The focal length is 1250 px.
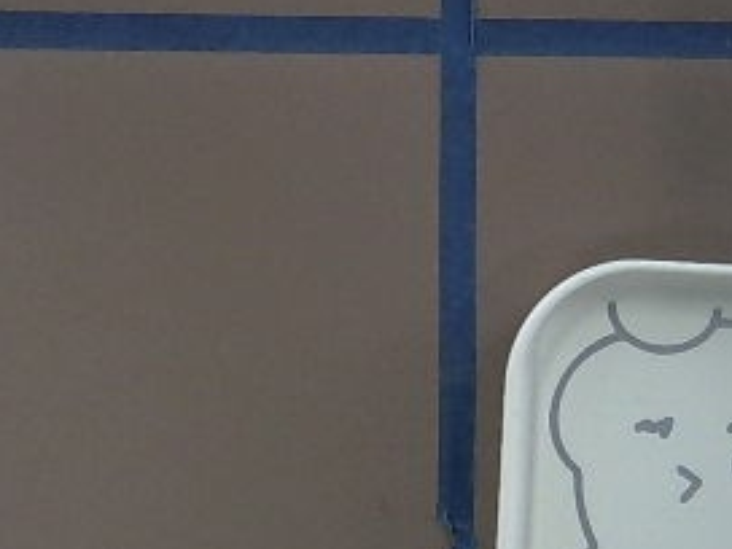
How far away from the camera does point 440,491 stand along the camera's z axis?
341 millimetres

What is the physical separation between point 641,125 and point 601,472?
0.10m

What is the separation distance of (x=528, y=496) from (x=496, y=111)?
0.346ft

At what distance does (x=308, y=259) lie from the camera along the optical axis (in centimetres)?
34.0

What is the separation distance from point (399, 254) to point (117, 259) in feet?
0.25

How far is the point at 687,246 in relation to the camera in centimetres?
34.6

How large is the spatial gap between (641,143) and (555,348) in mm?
61

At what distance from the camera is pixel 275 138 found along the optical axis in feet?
1.11

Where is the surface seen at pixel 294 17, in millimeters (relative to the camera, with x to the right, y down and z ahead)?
(-19, -69, 340)

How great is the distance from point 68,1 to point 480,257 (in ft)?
0.43

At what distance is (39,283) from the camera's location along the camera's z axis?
1.099ft

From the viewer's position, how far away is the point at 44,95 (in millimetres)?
336

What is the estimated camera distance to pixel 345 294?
34.0cm

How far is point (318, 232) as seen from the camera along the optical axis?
34.0 centimetres

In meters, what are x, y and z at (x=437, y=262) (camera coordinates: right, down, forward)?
(0.019, -0.003, 0.342)

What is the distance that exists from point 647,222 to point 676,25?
55 mm

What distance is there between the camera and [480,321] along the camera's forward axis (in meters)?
0.34

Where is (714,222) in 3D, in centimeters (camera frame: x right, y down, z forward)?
(9.6, -1.4, 34.7)
